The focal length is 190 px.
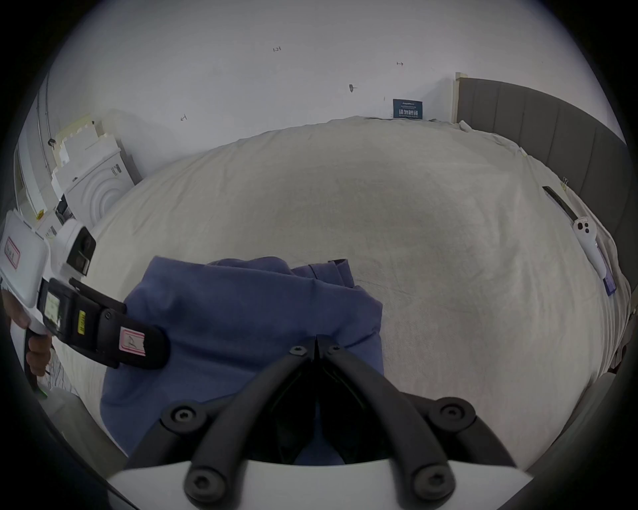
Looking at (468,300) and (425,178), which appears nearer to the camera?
(468,300)

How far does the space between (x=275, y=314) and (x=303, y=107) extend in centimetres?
106.2

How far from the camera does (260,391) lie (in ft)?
0.18

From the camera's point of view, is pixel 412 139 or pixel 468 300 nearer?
pixel 468 300

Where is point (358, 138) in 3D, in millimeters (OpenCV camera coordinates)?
(103, -309, 431)

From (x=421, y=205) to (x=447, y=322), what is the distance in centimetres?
15.0

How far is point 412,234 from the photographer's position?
0.597 ft

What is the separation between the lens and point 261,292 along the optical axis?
0.374ft

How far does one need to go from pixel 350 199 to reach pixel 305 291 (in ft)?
0.53

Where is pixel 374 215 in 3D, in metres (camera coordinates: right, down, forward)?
(0.063, -0.046, 0.208)

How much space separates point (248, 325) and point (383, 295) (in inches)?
4.11

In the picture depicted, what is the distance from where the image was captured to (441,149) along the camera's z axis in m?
0.34

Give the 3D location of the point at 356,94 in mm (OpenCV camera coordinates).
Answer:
(194, -836, 733)

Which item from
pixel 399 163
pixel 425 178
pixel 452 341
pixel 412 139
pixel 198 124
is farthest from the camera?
pixel 198 124

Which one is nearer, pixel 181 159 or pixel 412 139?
pixel 412 139

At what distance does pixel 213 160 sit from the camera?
0.53 m

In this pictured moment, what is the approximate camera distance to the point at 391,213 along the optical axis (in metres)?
0.21

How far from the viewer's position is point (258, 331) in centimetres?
11.1

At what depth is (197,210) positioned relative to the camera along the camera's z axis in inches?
11.11

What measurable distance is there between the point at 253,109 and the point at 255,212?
0.95m

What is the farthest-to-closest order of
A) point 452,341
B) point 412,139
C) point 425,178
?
point 412,139 → point 425,178 → point 452,341

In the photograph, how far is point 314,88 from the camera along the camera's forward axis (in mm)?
716

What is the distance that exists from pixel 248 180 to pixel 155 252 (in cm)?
21.1
